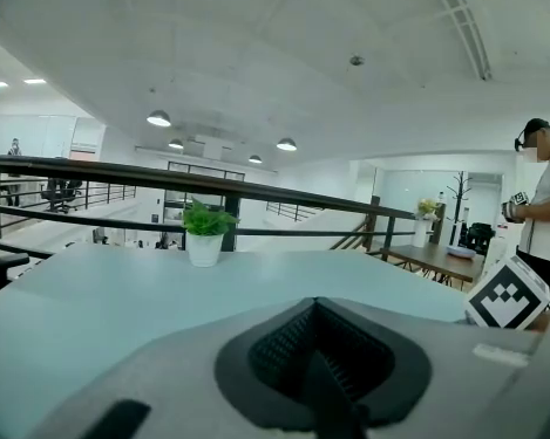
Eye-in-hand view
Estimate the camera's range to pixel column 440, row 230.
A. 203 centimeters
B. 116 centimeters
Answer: A.
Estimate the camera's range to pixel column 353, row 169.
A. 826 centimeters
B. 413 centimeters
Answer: B.
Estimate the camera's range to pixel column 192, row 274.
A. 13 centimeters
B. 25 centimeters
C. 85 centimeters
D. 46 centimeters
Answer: D.
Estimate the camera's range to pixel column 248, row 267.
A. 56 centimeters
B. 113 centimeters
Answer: A.
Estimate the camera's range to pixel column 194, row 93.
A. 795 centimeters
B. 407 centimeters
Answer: B.
